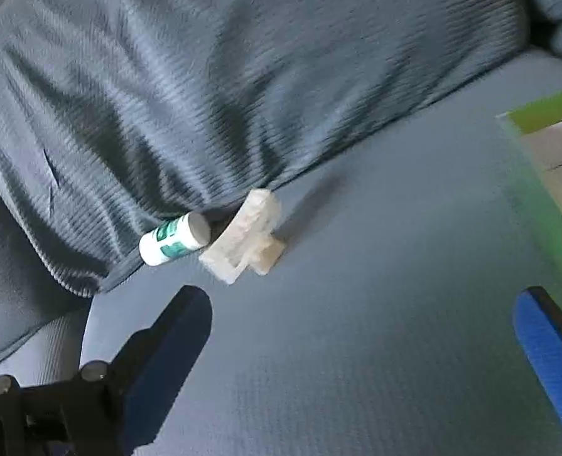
**Question:** In this image, which is closer: the spot at pixel (276, 192) or the spot at pixel (126, 48)?
**Answer:** the spot at pixel (126, 48)

**Question:** please estimate depth for the spot at pixel (394, 56)
**Answer:** 311 mm

**Question:** I'm wondering how far the spot at pixel (276, 192) is from the spot at pixel (226, 299).
**Answer:** 124 mm

**Question:** How far into the scene is the spot at pixel (139, 421), counting from the camera?
**Answer:** 78 mm

**Question:** Please report the distance between the lens and the spot at pixel (81, 47).
**Answer:** 309 mm

**Question:** Estimate depth: the spot at pixel (274, 259).
**Answer:** 336 mm

